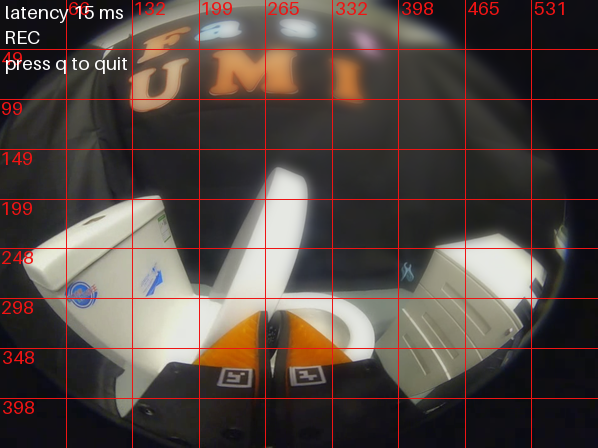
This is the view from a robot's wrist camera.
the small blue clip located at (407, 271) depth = 139.9 centimetres
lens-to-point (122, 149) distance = 77.4 centimetres
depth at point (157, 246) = 39.0 centimetres
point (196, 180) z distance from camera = 95.7 centimetres
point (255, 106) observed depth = 79.5 centimetres
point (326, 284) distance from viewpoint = 138.7 centimetres
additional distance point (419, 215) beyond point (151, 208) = 82.1 centimetres
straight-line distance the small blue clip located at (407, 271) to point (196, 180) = 164.8 centimetres
